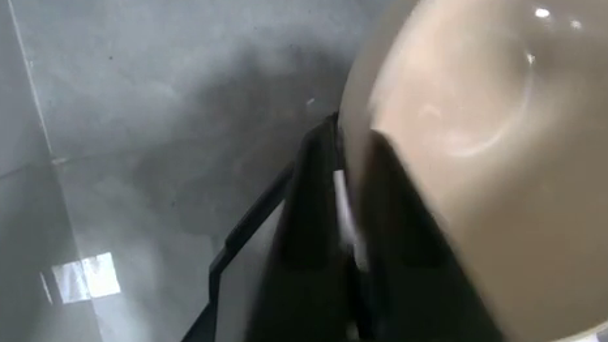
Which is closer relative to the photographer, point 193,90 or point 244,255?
point 244,255

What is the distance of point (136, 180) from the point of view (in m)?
0.635

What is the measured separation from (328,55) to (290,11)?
0.269ft

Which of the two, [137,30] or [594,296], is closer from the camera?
[594,296]

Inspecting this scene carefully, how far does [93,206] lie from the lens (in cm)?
63.9

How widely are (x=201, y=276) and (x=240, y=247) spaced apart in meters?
0.279

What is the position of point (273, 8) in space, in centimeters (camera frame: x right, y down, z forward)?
(-4.3, -22.8, 59.1)

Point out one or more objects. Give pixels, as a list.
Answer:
- bowl [562,131]

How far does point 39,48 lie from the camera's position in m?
0.570

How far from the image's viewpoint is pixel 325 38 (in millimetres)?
611

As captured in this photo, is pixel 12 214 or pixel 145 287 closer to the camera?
pixel 12 214

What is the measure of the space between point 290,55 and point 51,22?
322 millimetres

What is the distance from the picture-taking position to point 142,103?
0.605m

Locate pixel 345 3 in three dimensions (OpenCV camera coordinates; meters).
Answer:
(0.059, -0.240, 0.601)

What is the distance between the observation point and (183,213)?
660 mm

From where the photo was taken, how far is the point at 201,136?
24.76 inches

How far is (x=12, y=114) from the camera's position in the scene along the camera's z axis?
21.18 inches

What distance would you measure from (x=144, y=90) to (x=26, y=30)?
0.543 feet
